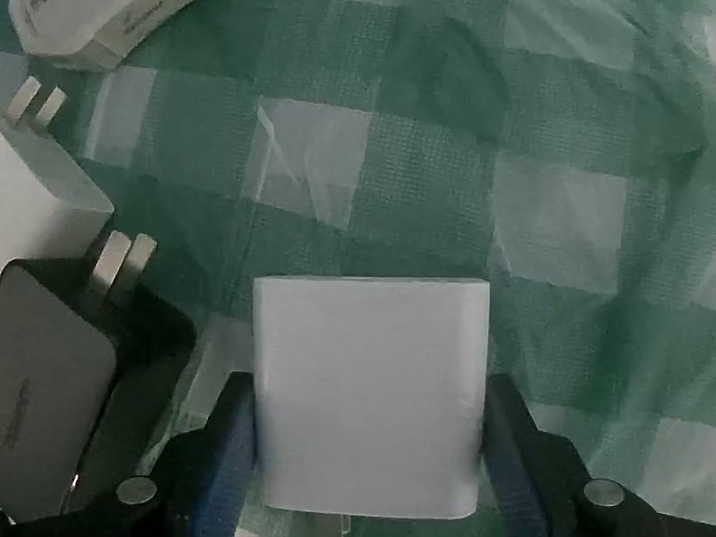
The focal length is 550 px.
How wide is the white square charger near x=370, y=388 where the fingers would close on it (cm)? Around 4.5 cm.
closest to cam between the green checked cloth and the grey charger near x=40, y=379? The grey charger.
